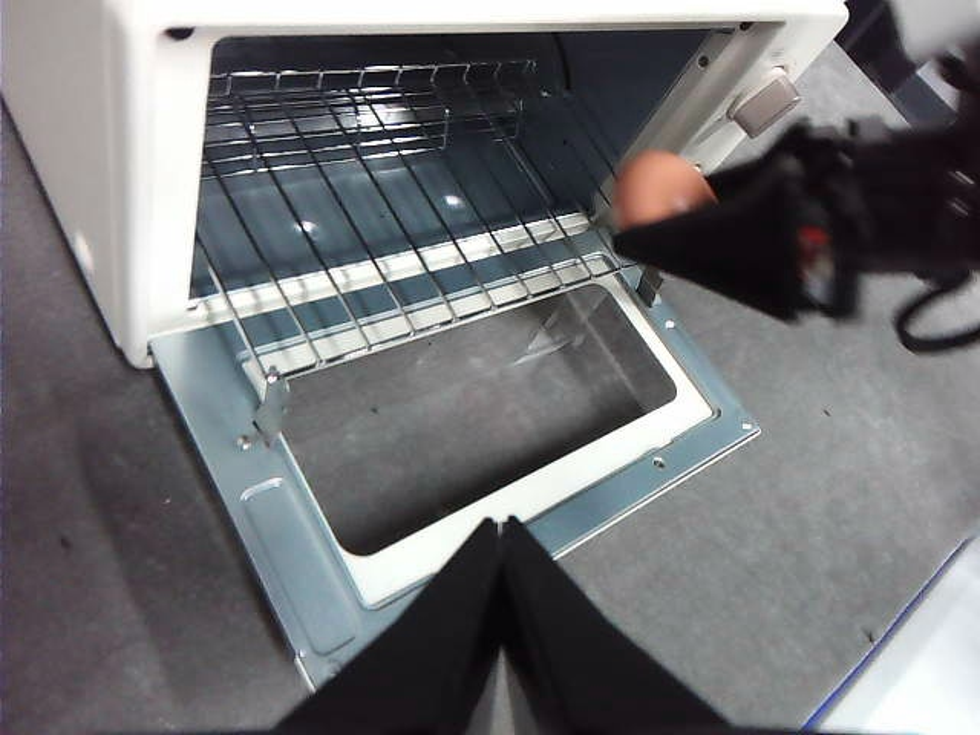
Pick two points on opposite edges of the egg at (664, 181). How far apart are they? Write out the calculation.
Actual size ≈ 4.1 cm
Edges: (614, 197), (697, 171)
Size in pixels = sqrt((697 - 614)^2 + (197 - 171)^2) = 87 px
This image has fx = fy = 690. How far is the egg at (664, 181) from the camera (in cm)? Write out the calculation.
Depth = focal length * actual size / size in pixels = 690 * 4.1 / 87 = 32.5 cm
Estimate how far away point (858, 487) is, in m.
0.50
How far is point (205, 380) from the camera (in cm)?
31.3
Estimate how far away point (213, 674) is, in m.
0.28
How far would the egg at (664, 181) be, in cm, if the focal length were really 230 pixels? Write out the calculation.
Depth = focal length * actual size / size in pixels = 230 * 4.1 / 87 = 10.8 cm
